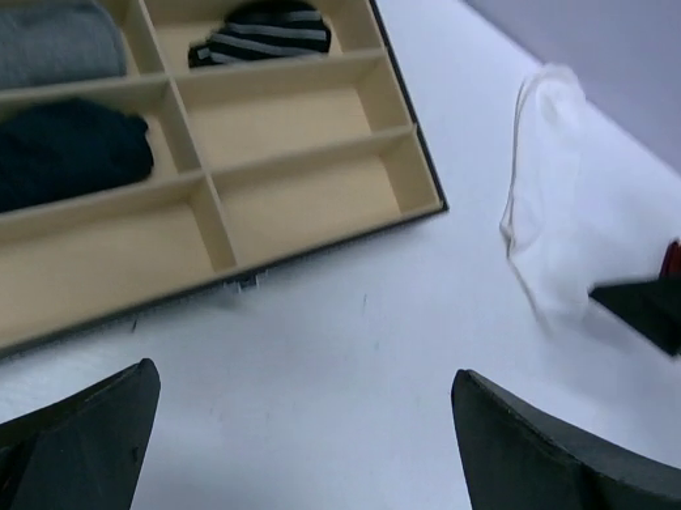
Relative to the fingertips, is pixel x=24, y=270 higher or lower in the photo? higher
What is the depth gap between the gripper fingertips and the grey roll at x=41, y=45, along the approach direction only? 19 centimetres
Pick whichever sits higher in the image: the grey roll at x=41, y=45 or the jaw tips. the grey roll at x=41, y=45
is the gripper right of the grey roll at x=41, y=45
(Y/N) Y
